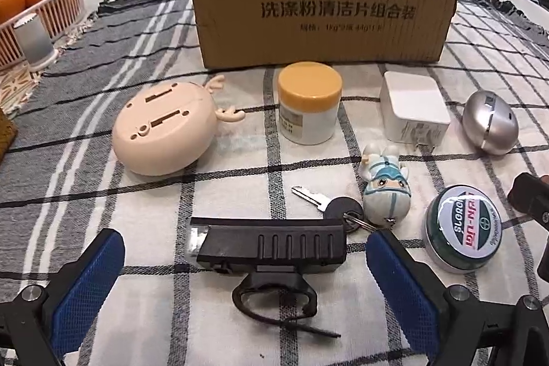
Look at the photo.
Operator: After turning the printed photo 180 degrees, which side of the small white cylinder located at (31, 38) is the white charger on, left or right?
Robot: left
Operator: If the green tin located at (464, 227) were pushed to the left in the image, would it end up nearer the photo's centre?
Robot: yes
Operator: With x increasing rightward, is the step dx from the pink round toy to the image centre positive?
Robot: yes
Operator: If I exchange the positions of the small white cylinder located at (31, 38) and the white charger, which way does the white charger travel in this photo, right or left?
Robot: left
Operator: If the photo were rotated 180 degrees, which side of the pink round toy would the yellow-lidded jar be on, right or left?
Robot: left
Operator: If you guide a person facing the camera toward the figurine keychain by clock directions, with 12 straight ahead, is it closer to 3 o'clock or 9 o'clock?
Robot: 9 o'clock
